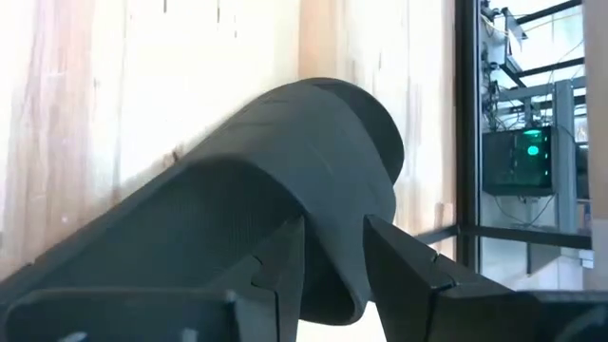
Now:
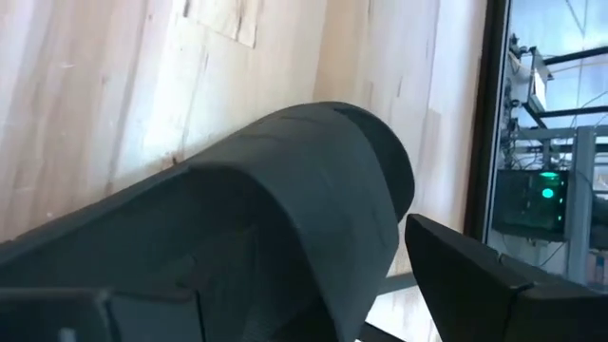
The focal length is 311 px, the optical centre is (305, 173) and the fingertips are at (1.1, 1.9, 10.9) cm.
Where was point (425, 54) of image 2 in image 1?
[400, 21]
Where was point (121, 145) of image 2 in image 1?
[121, 147]
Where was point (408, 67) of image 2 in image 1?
[387, 38]
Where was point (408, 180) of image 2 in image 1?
[399, 150]
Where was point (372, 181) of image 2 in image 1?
[367, 153]
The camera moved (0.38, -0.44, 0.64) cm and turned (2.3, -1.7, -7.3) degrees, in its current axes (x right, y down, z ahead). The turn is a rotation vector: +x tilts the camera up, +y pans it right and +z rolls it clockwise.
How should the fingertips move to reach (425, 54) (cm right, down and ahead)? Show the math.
In image 1: (400, 21)
Lens distortion: small
With the camera's turn undone = (400, 21) rotated by (-2.3, 1.7, 7.3) degrees = (426, 48)
Shift in y = 48 - 54 = -6 px, too small to triangulate
Depth ≈ 27.2 cm
Right of the camera = (x - centre x) * depth / focal length = (425 - 305) * 27.2 / 311 = 10.5 cm
Down from the camera = (y - centre y) * depth / focal length = (54 - 173) * 27.2 / 311 = -10.4 cm
From the fingertips = (right, down, depth) - fingertips = (10.5, -10.4, 27.2) - (1.1, 1.9, 10.9) = (9.4, -12.3, 16.3) cm
Would the fingertips close on that exact spot? no
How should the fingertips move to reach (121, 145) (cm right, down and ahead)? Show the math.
In image 1: (121, 147)
Lens distortion: small
With the camera's turn undone = (121, 147) rotated by (-2.3, 1.7, 7.3) degrees = (138, 138)
Shift in x = 138 - 121 = 17 px
Pixels from centre = 138 - 305 = -167 px
Depth = (focal length * move right - pixels from centre * move ahead) / shift = (311 * 0.38 - (-167) * 0.64) / 17 = (118.18 - (-106.88)) / 17 = 225.06 / 17 = 13.2 cm
Right of the camera = (x - centre x) * depth / focal length = (121 - 305) * 13.2 / 311 = -7.8 cm
Down from the camera = (y - centre y) * depth / focal length = (145 - 173) * 13.2 / 311 = -1.2 cm
From the fingertips = (right, down, depth) - fingertips = (-7.8, -1.2, 13.2) - (1.1, 1.9, 10.9) = (-8.9, -3.1, 2.3) cm
Would the fingertips close on that exact spot? no
